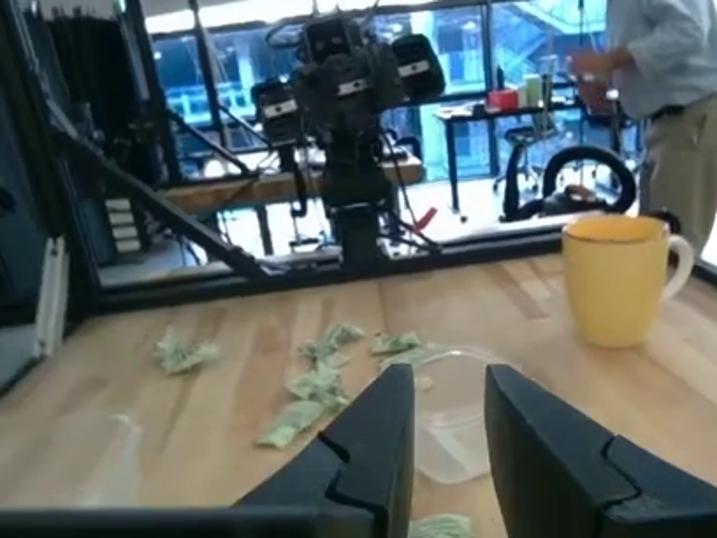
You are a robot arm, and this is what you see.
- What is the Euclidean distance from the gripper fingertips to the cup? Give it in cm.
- About 38.5 cm
